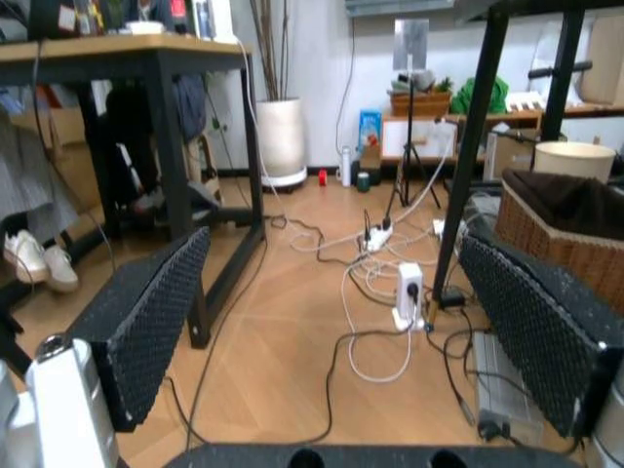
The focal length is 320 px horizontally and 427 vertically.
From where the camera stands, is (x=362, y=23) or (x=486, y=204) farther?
(x=362, y=23)

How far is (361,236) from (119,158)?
4.755 feet

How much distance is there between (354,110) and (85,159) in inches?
77.34

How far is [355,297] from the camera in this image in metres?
1.244

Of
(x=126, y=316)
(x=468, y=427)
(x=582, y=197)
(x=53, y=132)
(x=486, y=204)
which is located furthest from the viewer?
(x=53, y=132)

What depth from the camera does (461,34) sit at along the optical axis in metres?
2.181

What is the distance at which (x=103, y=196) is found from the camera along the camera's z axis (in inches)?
68.87

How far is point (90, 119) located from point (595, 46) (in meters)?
3.014

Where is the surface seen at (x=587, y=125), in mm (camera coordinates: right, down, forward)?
(1737, -512, 1962)

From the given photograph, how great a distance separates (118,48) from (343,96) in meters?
1.837

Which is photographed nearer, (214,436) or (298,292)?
(214,436)

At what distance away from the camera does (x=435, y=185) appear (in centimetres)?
219.3

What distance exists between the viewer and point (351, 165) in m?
2.331

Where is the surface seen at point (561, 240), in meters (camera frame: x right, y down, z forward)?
(0.654, 0.013, 0.815)

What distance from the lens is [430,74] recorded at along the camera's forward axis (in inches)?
80.36

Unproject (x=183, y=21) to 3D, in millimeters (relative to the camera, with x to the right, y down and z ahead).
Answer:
(-574, -714, 1398)

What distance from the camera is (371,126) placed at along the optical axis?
2258mm

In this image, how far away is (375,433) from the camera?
0.785m

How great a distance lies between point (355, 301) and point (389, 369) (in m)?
0.301

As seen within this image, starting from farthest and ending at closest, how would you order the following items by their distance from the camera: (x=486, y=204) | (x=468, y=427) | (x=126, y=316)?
1. (x=486, y=204)
2. (x=468, y=427)
3. (x=126, y=316)

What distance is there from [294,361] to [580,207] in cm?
110.3

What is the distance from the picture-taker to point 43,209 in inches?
51.31

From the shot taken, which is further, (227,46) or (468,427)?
(227,46)
